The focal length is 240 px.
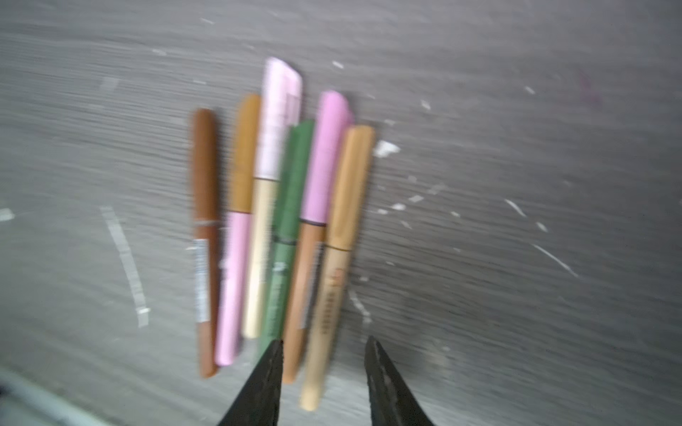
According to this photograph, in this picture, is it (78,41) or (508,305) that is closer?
(508,305)

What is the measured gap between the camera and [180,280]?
0.482ft

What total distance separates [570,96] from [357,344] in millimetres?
147

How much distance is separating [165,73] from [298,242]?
0.132m

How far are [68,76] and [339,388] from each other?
0.854 feet

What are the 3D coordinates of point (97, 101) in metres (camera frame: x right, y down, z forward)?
(-0.154, -0.072, 0.160)

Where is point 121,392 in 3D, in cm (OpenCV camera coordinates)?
(-13.5, 11.0, 15.6)

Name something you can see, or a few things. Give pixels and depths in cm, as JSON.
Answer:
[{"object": "brown pen", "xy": [204, 221], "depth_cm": 13.1}, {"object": "tan pen", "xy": [338, 258], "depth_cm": 11.5}]

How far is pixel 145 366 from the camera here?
15.2 centimetres

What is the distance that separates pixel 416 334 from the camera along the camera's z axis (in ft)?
0.388

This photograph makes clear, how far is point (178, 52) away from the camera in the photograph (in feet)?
0.483

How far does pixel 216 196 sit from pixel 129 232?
0.071 m

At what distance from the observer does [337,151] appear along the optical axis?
0.114m

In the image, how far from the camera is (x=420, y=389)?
118 millimetres

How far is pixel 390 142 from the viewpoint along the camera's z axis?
12.1 cm

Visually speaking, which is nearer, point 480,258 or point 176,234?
point 480,258

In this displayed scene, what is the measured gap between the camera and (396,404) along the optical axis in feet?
0.204
